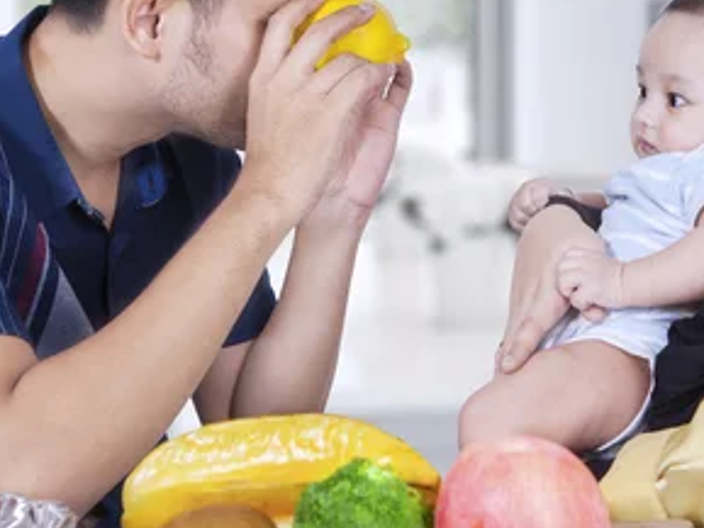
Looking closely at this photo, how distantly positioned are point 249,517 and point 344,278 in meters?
0.93

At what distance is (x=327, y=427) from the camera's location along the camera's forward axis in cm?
122

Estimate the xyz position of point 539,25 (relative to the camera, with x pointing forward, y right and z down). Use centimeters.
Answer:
(1041, 110, -140)

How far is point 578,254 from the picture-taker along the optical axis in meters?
1.75

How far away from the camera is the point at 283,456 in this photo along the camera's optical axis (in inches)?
47.7

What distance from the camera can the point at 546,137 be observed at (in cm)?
1042

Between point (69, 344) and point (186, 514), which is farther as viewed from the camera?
point (69, 344)

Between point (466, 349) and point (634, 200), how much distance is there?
2.65 metres

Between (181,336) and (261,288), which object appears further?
(261,288)

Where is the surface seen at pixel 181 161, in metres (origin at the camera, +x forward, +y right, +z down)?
(2.05, -0.19, -0.12)

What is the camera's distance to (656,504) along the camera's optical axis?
143 cm

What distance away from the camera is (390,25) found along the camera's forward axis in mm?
1719

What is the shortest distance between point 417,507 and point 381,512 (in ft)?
0.10

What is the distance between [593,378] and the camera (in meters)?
1.70

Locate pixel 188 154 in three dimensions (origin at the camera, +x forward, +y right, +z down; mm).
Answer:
(2061, -187, -126)

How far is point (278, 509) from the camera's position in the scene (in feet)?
4.04

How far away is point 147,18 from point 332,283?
15.3 inches

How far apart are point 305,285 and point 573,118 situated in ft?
27.9

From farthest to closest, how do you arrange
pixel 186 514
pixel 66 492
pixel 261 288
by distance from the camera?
pixel 261 288, pixel 66 492, pixel 186 514

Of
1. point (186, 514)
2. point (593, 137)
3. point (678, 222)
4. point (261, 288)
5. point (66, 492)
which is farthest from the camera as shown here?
point (593, 137)

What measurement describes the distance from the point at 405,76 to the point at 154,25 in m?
0.30

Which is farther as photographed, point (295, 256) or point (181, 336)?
point (295, 256)

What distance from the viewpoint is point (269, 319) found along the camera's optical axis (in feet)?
6.78
